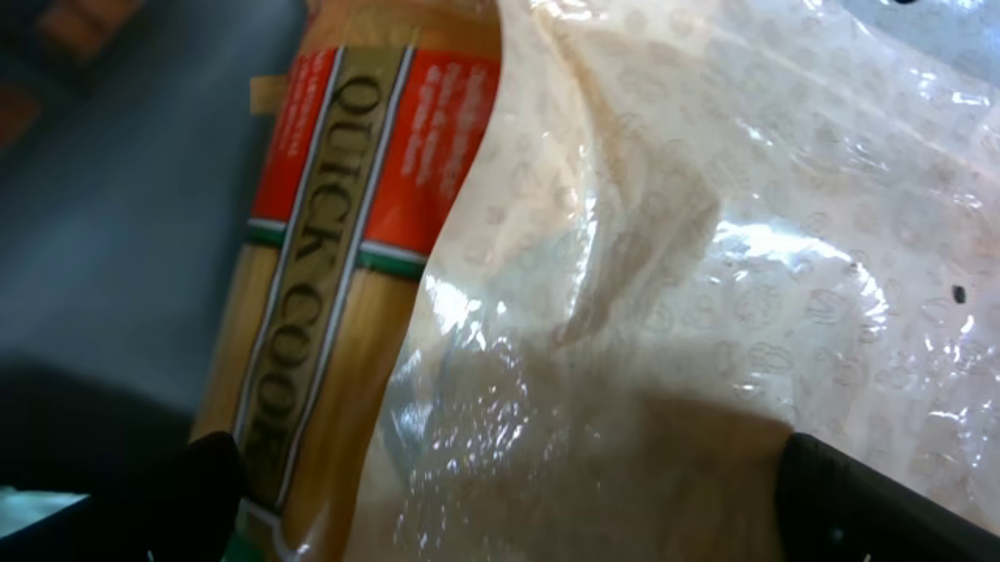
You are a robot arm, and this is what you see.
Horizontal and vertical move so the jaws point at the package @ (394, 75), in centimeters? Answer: Left: 1.9 centimetres and up: 6.5 centimetres
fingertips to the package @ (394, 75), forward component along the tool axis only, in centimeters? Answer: 3.0 centimetres
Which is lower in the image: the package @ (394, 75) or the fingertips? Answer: The fingertips
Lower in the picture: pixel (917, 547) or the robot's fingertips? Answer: Pixel (917, 547)
